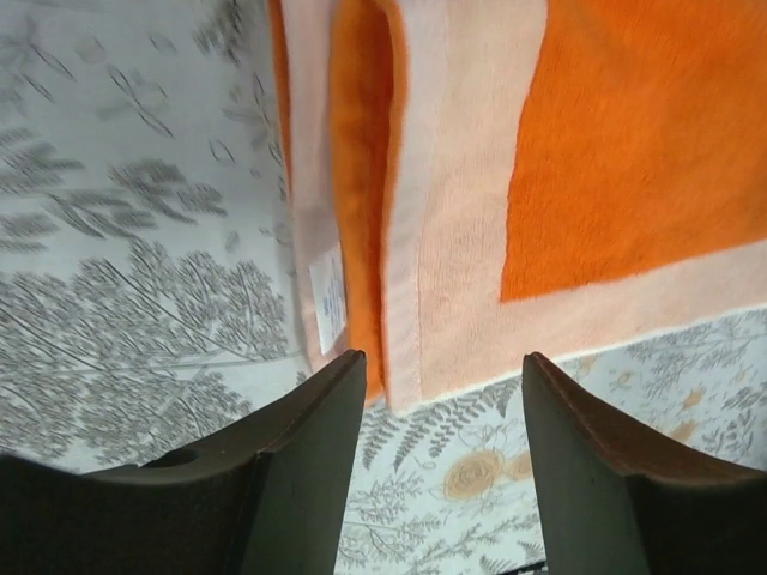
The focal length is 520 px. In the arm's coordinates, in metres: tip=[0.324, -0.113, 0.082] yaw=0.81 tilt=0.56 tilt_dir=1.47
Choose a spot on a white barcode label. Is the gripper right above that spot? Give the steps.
White barcode label: at (327, 266)
Where the gripper would land: (383, 280)
Gap right in the picture: about -0.015 m
Gap up in the picture: about -0.002 m
Picture right, in the arm's axes = (cos(yaw), sin(yaw)) = (cos(0.81), sin(0.81)) = (0.689, 0.724)
Picture up, in the arm's axes = (-sin(yaw), cos(yaw)) = (-0.724, 0.689)
Move = gap right * picture right + gap up * picture up = -0.015 * (0.689, 0.724) + (-0.002) * (-0.724, 0.689) = (-0.009, -0.012) m
Target = tip + move = (0.324, -0.113) + (-0.009, -0.012) = (0.315, -0.125) m
Distance to move = sqrt((-0.009)^2 + (-0.012)^2) = 0.015 m
Lined up (within 0.02 m)? 0.015 < 0.02, so yes
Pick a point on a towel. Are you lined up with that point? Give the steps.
Towel: at (630, 168)
Where the gripper would land: (383, 280)
Gap right in the picture: about 0.109 m
Gap up in the picture: about 0.028 m
Picture right, in the arm's axes = (cos(yaw), sin(yaw)) = (cos(0.81), sin(0.81)) = (0.689, 0.724)
Picture up, in the arm's axes = (-sin(yaw), cos(yaw)) = (-0.724, 0.689)
Move = gap right * picture right + gap up * picture up = 0.109 * (0.689, 0.724) + 0.028 * (-0.724, 0.689) = (0.055, 0.098) m
Target = tip + move = (0.324, -0.113) + (0.055, 0.098) = (0.379, -0.015) m
Distance to move = sqrt(0.055^2 + 0.098^2) = 0.112 m
Lined up (within 0.02 m)? 0.112 >= 0.02, so no
